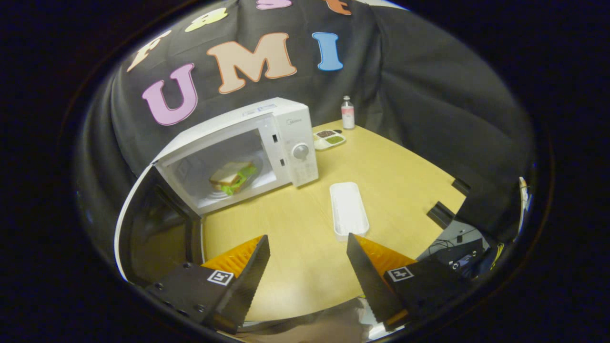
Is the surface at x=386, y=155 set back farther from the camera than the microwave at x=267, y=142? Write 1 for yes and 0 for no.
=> 1
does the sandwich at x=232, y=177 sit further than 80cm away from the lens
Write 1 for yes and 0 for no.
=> 0
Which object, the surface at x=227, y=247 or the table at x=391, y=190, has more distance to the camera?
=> table at x=391, y=190
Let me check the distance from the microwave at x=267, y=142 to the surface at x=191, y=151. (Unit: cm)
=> 19.0
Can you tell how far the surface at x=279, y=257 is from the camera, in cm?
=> 28.9
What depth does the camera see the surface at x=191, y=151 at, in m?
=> 0.277
